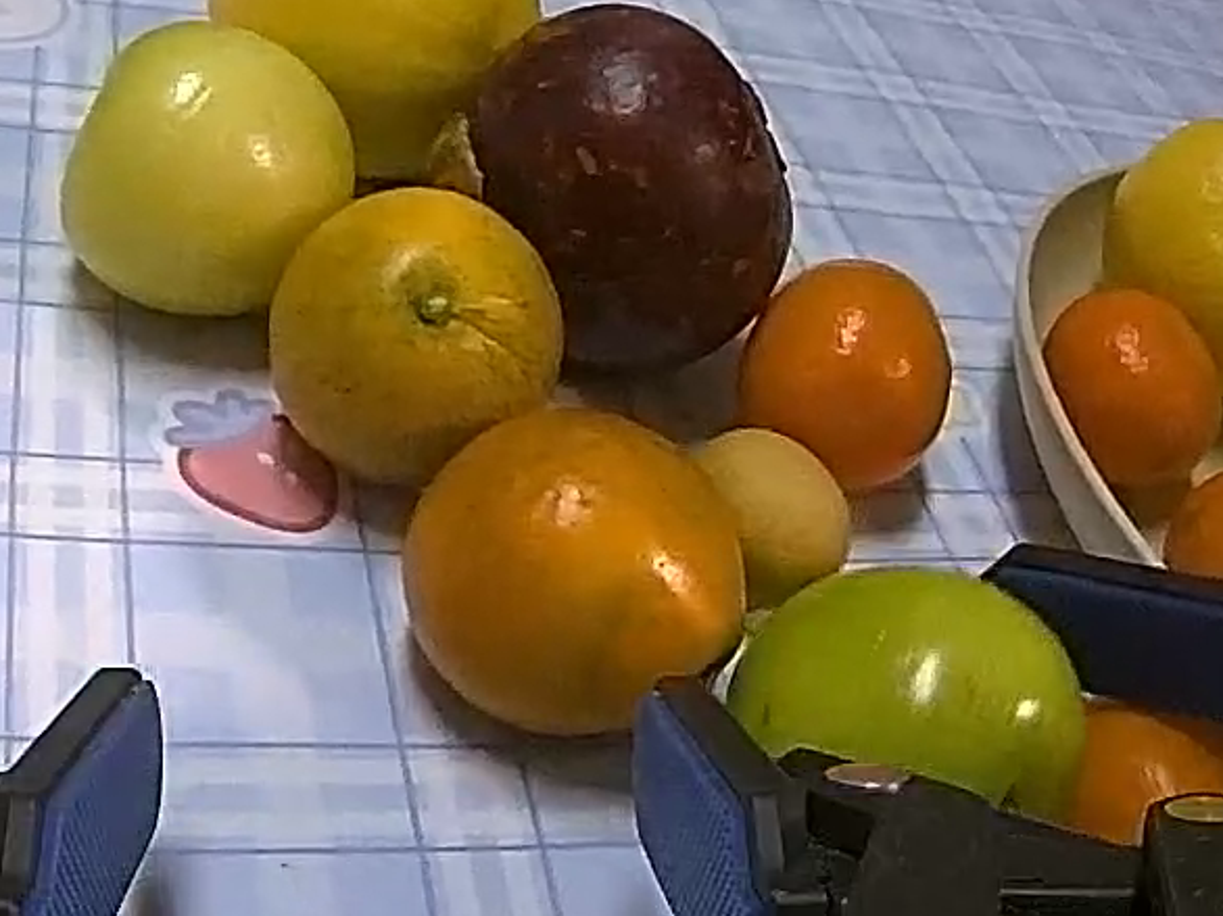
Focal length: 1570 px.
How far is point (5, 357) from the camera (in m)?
0.240
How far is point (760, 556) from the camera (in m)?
0.221
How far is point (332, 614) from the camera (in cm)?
21.6
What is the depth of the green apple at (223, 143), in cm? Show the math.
Physical size: about 4.5 cm
Edge pixels: (144, 304), (274, 42)
Apparent size = sqrt((274 - 144)^2 + (304 - 42)^2) = 292 px
Depth = focal length * physical size / apparent size = 1570 * 4.5 / 292 = 24.2 cm
